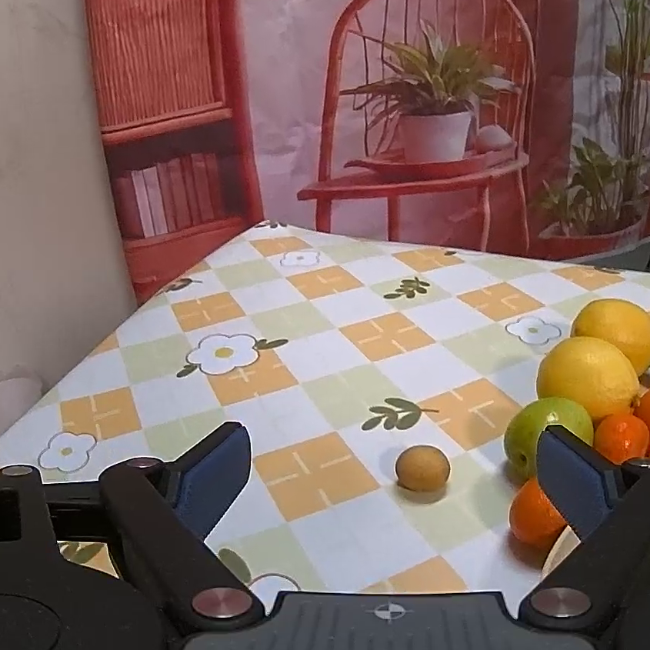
How about the small tan fruit, does it exceed 1 cm across? Write 1 for yes and 0 for no.
Answer:
1
From this vantage point, how far off is the small tan fruit?
Answer:
It's roughly 29.2 cm from the lens.
